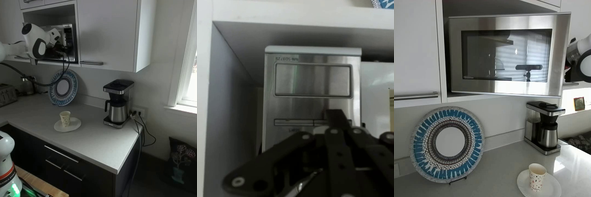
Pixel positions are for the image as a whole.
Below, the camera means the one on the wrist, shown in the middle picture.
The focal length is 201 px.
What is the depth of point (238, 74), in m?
0.277
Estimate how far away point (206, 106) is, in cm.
15.8
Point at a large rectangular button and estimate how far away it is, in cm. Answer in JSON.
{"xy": [312, 80], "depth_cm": 17.4}
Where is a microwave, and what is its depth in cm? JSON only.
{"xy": [372, 90], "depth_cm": 21.1}
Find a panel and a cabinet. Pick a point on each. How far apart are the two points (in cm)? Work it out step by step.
Panel: pixel (294, 107), depth ~ 17.3 cm
Cabinet: pixel (199, 123), depth ~ 15.7 cm
Gap in the image plane ~ 7.5 cm
Depth gap = 17.3 - 15.7 = 1.6 cm
Distance = sqrt(gap in the image plane**2 + depth gap**2) = sqrt(7.5**2 + 1.6**2) = 7.7 cm
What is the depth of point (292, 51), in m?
0.173
